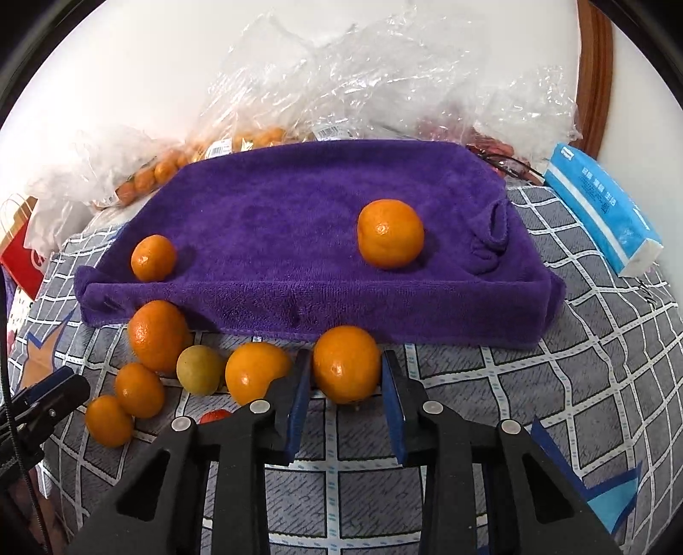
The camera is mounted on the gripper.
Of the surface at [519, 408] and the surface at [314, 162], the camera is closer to the surface at [519, 408].
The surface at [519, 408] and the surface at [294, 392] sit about 108 mm from each other.
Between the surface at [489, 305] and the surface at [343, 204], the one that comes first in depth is the surface at [489, 305].
